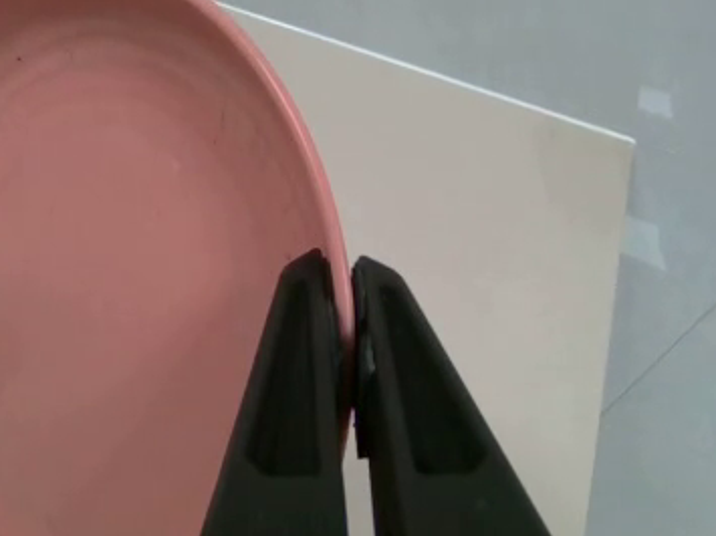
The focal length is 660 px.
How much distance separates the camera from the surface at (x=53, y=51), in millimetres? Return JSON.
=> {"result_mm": 159}
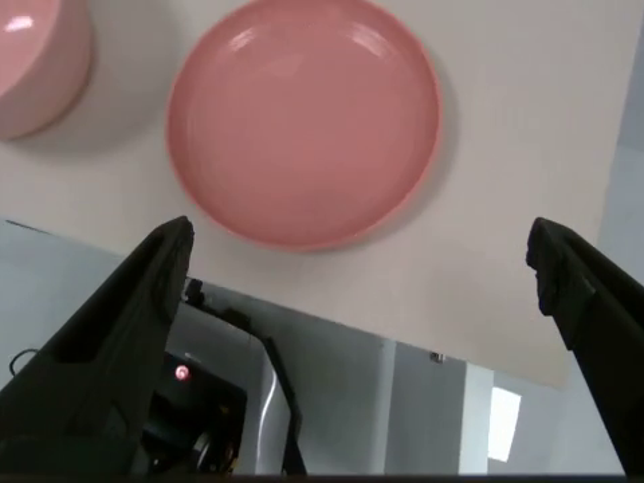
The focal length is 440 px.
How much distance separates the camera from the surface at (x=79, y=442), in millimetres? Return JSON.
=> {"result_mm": 61}
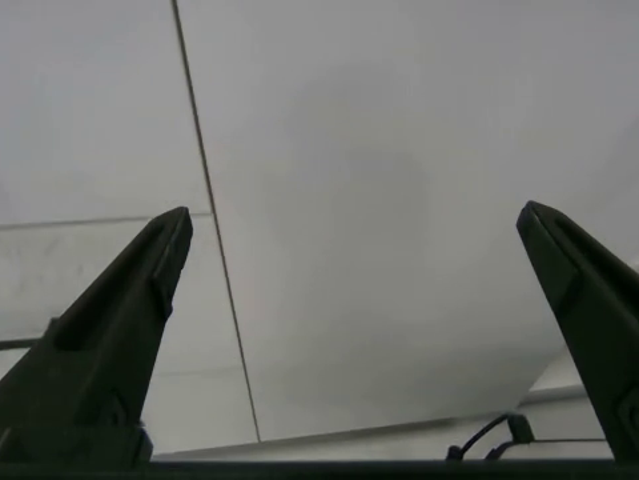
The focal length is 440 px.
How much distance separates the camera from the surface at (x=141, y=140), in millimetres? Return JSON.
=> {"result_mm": 273}
